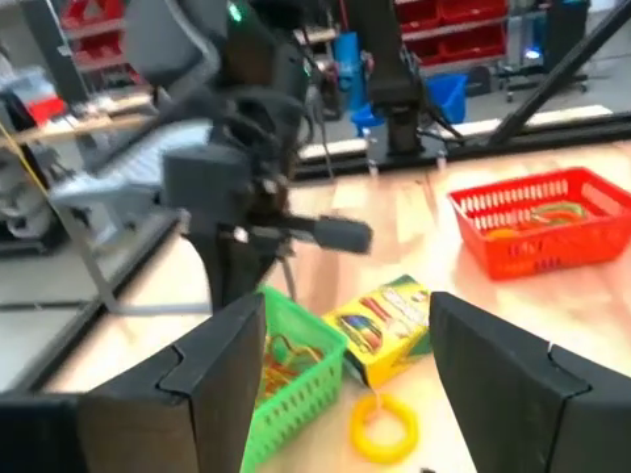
Prompt: Is it the case that pixel (112, 226) is closer to the camera than pixel (389, 210)? True or false?
Response: false

Prompt: Is pixel (268, 254) or pixel (577, 241) the nearer one?
Response: pixel (268, 254)

Prompt: What's the camera depth reading for pixel (91, 107) in meters? Number only.
Response: 2.4

Prompt: I want to know how far pixel (54, 172) is from pixel (112, 226). Give it in meters. Number only.
Response: 0.6

Prompt: Guess how far pixel (54, 172) is from the lens. Give it in meters. Number only.
Response: 2.9

Prompt: Compute the depth of pixel (481, 59) in camera coordinates. Give it in meters. Number only.
Response: 4.0

Prompt: Q: distance between pixel (577, 241) and pixel (481, 59) in meters? Number only.
Response: 4.2

